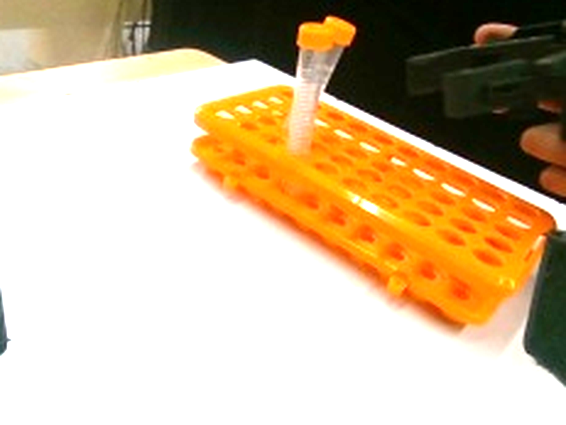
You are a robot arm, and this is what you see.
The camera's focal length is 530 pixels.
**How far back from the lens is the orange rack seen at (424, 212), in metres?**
0.333

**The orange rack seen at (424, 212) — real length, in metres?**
0.239

